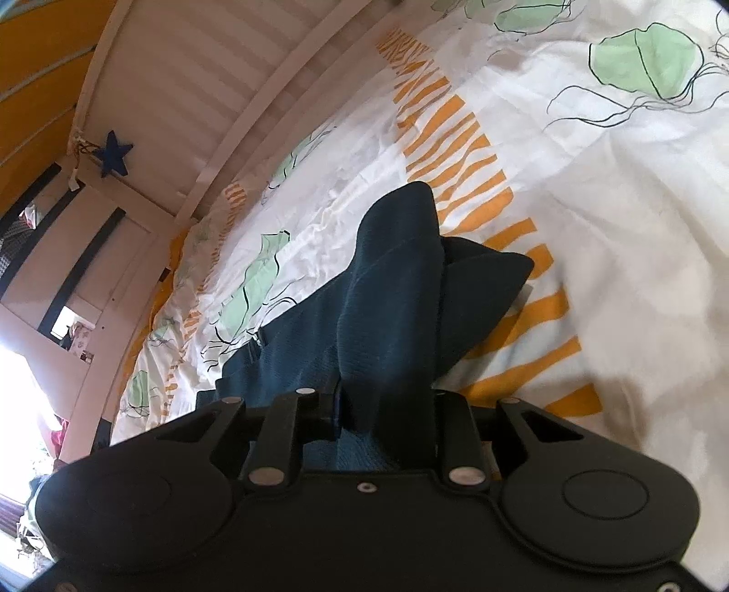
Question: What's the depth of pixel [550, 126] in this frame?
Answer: about 189mm

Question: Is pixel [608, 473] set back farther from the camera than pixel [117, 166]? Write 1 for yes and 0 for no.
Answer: 0

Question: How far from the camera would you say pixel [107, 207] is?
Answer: about 1173mm

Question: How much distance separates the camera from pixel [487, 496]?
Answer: about 50mm

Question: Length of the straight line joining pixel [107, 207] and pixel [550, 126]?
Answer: about 1703mm

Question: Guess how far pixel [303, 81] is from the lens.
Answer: about 970mm

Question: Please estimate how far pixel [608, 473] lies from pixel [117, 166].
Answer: about 1811mm

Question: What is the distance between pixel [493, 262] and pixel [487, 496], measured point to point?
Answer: about 99mm

